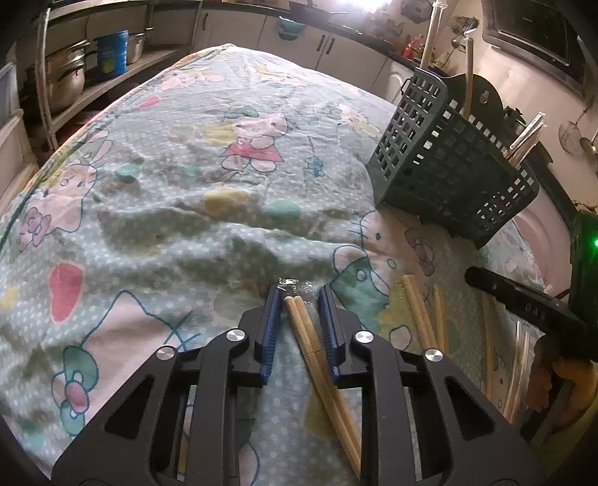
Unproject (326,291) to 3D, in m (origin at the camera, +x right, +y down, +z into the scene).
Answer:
(0.014, 0.027, 0.115)

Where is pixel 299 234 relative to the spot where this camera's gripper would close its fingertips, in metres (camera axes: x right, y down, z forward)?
(0.001, -0.037, 0.013)

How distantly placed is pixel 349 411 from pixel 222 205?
0.452 feet

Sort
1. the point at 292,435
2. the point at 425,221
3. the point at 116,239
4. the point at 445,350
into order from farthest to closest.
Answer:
the point at 425,221
the point at 445,350
the point at 116,239
the point at 292,435

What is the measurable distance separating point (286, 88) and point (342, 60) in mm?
1280

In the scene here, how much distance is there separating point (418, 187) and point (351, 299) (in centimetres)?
11.8

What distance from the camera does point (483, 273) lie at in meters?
0.164

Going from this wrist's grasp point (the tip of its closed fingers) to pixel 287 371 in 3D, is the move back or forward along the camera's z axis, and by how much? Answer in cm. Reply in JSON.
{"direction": "back", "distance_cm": 3.6}

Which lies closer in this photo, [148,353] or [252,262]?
[148,353]

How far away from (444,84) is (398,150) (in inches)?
2.82

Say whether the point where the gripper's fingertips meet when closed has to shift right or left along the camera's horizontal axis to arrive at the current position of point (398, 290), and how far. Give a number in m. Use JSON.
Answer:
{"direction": "right", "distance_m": 0.069}

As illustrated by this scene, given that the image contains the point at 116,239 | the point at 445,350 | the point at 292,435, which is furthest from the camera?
the point at 445,350

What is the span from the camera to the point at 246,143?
0.182 metres

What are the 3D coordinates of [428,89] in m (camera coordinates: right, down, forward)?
(0.101, -0.116, 0.130)

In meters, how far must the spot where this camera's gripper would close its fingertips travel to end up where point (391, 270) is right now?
0.070

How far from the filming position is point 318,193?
0.172 m

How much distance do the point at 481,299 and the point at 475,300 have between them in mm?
16

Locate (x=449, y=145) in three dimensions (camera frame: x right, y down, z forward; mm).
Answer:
(116, -71, 140)

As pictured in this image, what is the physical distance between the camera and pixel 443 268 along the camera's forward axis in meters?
0.174

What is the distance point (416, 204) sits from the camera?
0.193 meters

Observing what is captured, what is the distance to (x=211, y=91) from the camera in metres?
0.230

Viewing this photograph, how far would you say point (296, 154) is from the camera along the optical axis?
0.638ft

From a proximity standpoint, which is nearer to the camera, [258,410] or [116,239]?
[258,410]

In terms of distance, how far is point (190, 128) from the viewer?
6.88 inches

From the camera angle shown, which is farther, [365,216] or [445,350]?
[365,216]

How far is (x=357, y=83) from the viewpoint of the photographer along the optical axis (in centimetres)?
126.9

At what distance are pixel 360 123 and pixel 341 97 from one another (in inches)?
4.08
